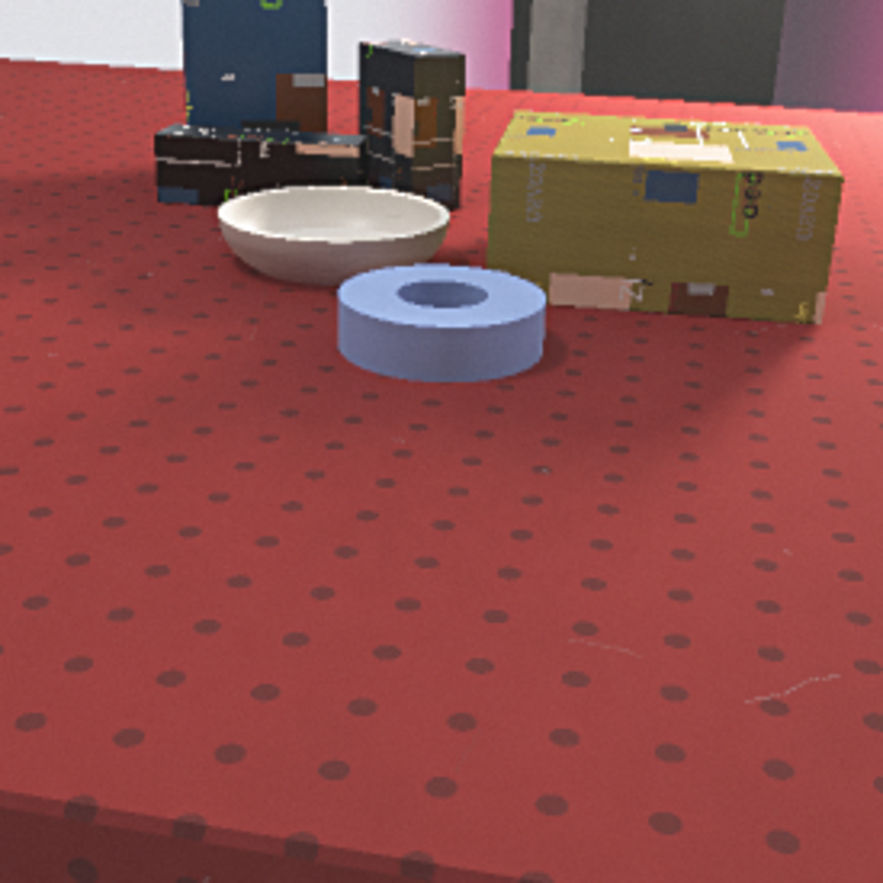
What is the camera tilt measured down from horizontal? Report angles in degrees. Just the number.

24

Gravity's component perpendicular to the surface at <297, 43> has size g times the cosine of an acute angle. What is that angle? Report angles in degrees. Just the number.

90

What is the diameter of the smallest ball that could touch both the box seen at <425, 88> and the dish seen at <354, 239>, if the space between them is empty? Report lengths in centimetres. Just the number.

4.2

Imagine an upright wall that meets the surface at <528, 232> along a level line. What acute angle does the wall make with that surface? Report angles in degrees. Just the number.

0

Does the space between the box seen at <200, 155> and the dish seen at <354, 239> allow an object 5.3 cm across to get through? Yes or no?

No

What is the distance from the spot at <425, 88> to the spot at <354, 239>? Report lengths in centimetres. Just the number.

13.9

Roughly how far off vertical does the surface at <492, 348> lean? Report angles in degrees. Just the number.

0

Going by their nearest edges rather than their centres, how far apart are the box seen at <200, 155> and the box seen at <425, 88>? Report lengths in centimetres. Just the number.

0.6

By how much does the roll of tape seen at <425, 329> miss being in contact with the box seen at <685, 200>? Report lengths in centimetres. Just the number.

2.1

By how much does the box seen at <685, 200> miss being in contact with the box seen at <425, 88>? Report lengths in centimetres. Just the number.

5.0

